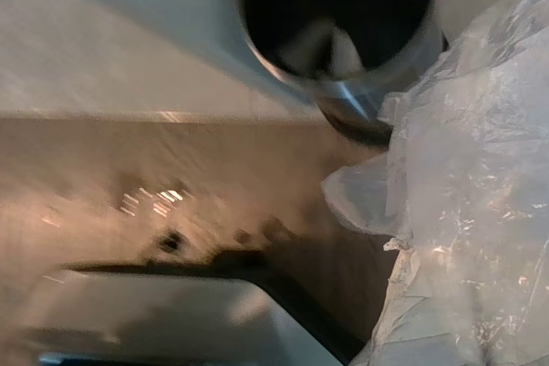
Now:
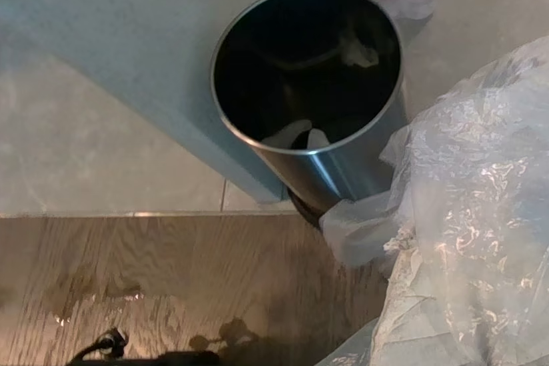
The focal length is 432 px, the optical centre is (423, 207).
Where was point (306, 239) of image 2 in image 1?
[337, 149]
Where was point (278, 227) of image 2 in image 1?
[309, 136]
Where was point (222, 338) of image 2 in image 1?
[262, 234]
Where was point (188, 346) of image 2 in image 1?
[234, 240]
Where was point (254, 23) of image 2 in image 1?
out of view
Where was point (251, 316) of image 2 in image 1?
[287, 216]
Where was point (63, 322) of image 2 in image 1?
[121, 212]
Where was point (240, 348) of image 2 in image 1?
[279, 244]
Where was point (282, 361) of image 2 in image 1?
[317, 257]
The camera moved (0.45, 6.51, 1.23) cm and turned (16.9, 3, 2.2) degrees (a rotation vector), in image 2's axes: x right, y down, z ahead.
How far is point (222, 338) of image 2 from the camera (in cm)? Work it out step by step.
In image 1: (262, 234)
Lens distortion: small
With the camera's turn undone = (262, 234) rotated by (-16.9, -3, -2.2) degrees = (227, 378)
Disparity in y = 378 - 338 = 40 px
Pixels from centre = 378 - 207 = 171 px
Depth = (focal length × move down - pixels from centre × move ahead) / disparity = (432 × 6.51 - 171 × 1.23) / 40 = (2812.32 - 210.33) / 40 = 2601.99 / 40 = 65.0 cm
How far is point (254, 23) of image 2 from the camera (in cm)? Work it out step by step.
In image 1: out of view, so can't triangulate
Depth by eye ≈ 47.1 cm
